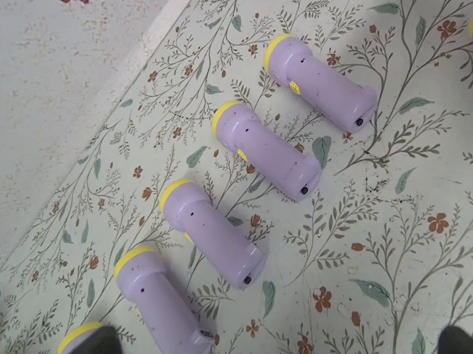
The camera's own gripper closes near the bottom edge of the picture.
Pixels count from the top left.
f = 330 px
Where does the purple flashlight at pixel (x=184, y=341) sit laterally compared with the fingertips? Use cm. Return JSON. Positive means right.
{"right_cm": -8.5}
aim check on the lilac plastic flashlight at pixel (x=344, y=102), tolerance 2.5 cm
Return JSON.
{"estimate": false}
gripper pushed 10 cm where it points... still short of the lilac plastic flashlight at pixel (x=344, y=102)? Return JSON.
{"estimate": true}
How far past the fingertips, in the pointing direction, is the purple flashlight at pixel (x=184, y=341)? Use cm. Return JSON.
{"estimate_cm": 12.2}
